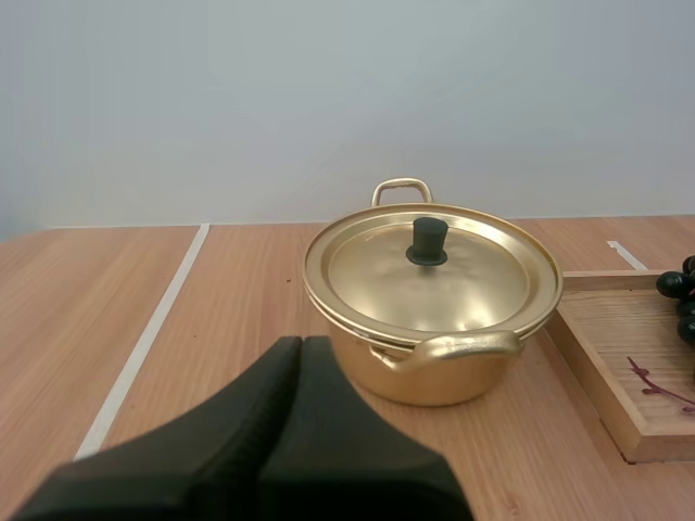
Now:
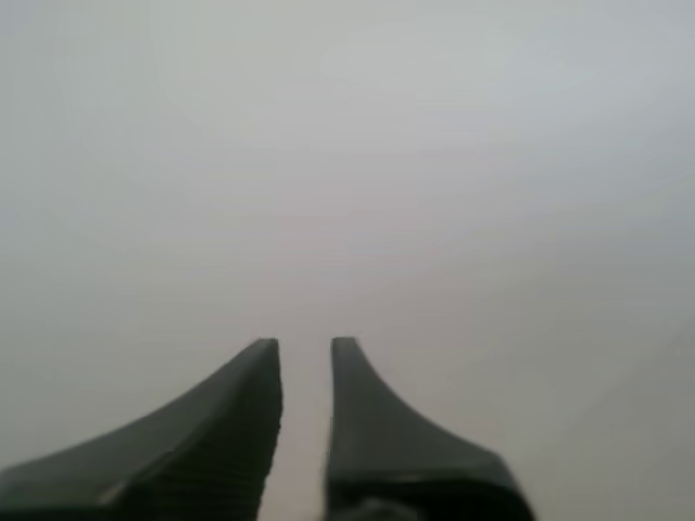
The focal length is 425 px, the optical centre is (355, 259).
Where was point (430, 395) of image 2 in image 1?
out of view
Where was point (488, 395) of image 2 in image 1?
out of view
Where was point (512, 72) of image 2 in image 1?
out of view
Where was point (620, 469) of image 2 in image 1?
[613, 38]
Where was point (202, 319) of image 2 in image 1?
out of view
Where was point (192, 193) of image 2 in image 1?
out of view
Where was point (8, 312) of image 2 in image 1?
out of view
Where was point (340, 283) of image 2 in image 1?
out of view
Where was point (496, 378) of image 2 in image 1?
out of view
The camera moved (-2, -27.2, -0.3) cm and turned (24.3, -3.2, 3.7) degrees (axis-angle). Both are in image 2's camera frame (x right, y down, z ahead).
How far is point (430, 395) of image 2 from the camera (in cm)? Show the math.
In image 1: out of view, so can't triangulate
Depth by eye ≈ 43.1 cm
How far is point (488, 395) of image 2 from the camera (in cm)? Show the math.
In image 1: out of view, so can't triangulate
Depth by eye ≈ 43.2 cm
